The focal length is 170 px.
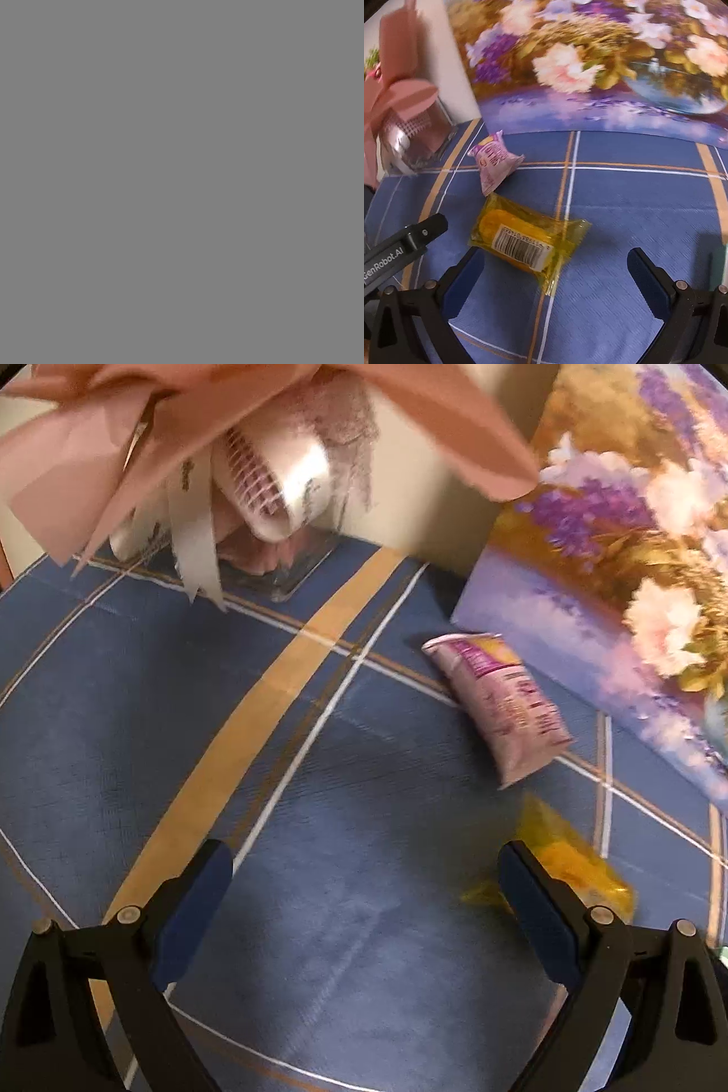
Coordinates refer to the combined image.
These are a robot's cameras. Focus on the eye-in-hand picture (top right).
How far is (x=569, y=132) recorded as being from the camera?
0.255m

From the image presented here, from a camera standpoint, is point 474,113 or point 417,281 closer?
point 417,281

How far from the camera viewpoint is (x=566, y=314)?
0.121 meters

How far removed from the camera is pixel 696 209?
0.140m

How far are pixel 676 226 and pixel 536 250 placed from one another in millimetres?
146

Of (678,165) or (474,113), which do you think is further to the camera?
(474,113)

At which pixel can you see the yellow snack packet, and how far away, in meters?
(523, 240), 0.133 meters

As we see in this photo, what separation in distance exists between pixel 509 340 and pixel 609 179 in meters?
0.211

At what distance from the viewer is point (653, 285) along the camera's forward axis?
0.061 meters

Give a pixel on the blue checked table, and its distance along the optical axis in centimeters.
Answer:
(635,212), 16.1 centimeters

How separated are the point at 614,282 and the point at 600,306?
2.6 cm

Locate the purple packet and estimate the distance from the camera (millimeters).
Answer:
(495, 165), 203 millimeters

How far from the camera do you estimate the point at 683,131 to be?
0.619ft

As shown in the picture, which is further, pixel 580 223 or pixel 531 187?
pixel 531 187

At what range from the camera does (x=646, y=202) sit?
0.537 feet

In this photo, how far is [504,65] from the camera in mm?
198

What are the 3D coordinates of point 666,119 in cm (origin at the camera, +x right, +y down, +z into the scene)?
(16.9, -9.4, 18.9)

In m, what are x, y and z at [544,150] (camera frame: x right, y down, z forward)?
(-0.002, -0.044, 0.243)

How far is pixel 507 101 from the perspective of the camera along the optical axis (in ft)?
0.792

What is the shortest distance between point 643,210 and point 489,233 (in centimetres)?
15.6
